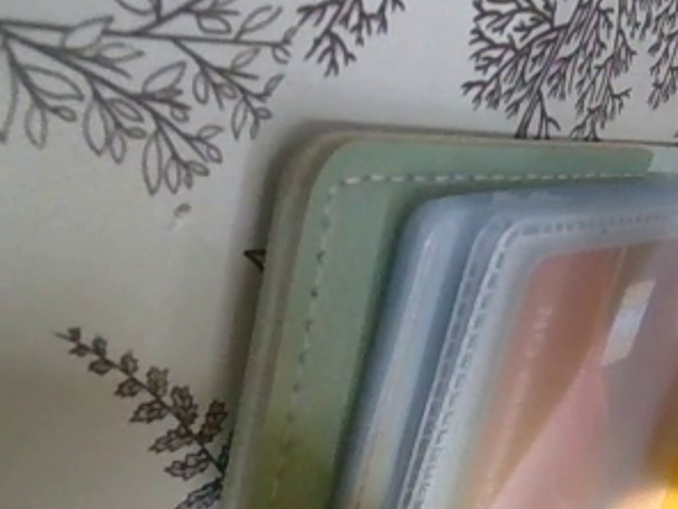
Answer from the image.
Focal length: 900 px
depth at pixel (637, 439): 12.3 cm.
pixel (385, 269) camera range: 8.1 cm.
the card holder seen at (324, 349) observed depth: 7.9 cm.
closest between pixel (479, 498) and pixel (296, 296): Pixel (296, 296).
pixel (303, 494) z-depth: 8.4 cm.
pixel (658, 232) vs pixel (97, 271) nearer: Pixel (97, 271).
